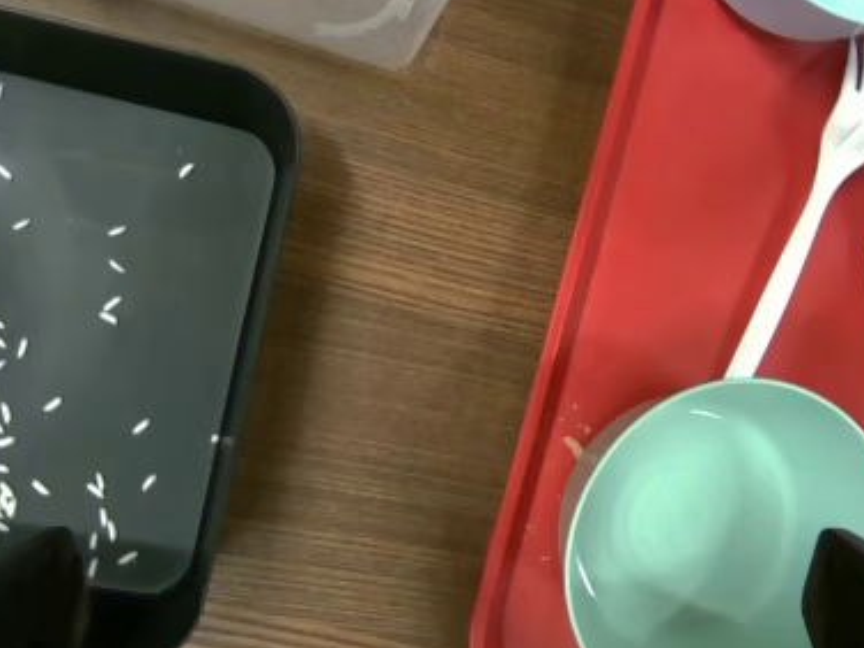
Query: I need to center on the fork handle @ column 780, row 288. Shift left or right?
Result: right
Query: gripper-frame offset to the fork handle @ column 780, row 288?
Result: right by 12.7 cm, then down by 4.9 cm, then forward by 19.1 cm
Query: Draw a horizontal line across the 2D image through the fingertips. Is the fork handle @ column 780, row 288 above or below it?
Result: above
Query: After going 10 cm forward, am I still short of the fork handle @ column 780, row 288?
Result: yes
